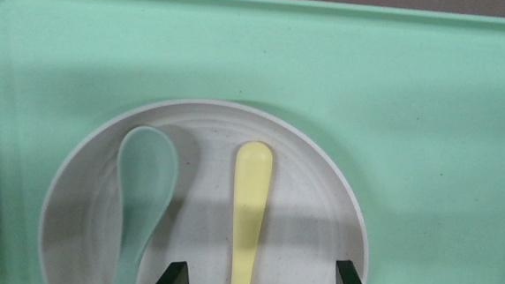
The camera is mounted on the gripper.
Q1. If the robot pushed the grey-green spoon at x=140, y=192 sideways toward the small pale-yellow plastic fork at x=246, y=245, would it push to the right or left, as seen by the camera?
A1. Right.

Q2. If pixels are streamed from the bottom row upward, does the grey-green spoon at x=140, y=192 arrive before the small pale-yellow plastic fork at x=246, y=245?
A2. No.

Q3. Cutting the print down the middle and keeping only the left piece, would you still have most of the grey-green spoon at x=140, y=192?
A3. Yes.

